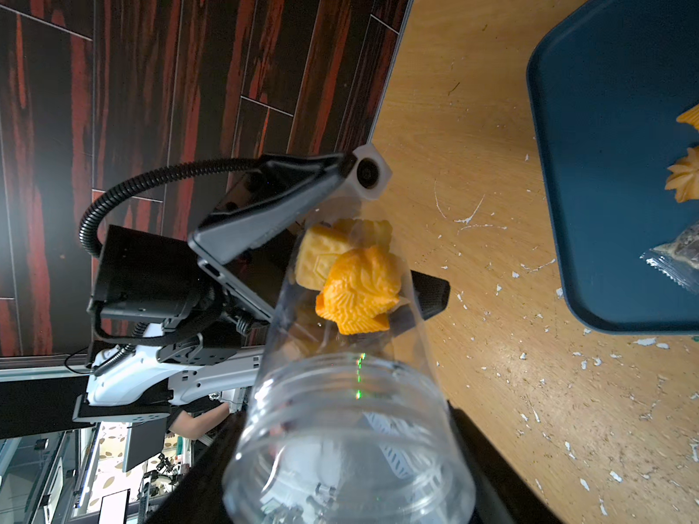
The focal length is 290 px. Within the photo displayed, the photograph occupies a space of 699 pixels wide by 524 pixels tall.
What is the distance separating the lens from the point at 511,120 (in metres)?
0.373

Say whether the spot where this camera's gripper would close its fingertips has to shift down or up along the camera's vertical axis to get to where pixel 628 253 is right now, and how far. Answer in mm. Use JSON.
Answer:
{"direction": "up", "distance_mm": 57}

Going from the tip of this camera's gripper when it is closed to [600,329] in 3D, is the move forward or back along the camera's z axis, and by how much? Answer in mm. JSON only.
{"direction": "forward", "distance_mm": 173}

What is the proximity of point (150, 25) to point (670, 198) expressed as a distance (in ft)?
2.342

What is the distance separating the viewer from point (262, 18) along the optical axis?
0.536 meters

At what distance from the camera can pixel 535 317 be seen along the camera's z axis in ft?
1.081

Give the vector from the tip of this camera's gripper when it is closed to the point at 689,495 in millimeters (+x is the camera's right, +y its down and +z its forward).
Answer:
(258, 115, 133)

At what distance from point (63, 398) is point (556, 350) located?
0.958 metres

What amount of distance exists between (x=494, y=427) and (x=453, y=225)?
24.8cm

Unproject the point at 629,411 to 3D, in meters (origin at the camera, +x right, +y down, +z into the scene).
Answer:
(0.242, 0.121, 0.259)

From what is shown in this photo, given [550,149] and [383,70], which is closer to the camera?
[550,149]

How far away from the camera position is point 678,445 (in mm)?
235

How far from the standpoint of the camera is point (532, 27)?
359 millimetres

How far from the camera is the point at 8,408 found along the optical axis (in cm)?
62.1

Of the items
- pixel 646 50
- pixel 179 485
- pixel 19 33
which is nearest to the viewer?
pixel 179 485

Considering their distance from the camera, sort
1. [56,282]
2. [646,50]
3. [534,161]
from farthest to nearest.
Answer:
[56,282] → [534,161] → [646,50]

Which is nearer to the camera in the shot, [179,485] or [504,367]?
[179,485]

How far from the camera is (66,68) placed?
1.492 feet

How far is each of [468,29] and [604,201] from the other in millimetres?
321

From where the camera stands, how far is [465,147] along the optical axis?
16.82 inches

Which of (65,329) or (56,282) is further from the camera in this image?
(65,329)

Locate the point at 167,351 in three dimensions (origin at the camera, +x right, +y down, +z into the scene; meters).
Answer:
(-0.184, 0.084, 0.293)

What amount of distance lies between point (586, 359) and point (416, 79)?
47.3 centimetres

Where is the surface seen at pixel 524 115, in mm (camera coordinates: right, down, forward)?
(211, -166, 359)

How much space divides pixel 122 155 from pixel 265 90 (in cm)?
29.2

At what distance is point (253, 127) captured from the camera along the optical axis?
0.604 m

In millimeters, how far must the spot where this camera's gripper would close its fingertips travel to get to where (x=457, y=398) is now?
364
